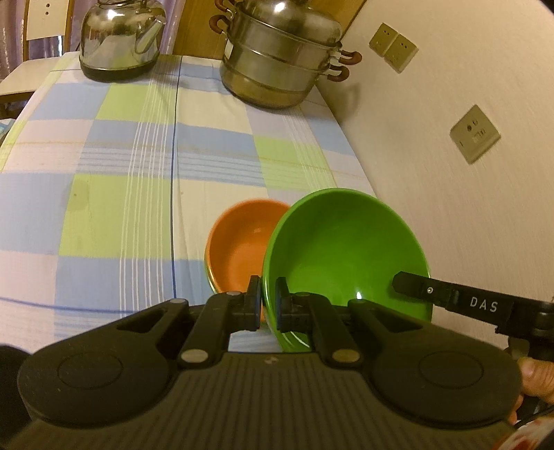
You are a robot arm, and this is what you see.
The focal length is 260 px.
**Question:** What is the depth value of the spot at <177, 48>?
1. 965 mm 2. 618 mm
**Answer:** 2. 618 mm

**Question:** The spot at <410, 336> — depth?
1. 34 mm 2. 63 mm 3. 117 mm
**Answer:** 2. 63 mm

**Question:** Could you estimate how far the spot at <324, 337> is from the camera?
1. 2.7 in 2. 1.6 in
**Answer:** 1. 2.7 in

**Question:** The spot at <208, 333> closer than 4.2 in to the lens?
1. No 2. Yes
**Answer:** 2. Yes

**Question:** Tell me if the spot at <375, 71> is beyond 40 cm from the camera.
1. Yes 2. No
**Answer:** 1. Yes

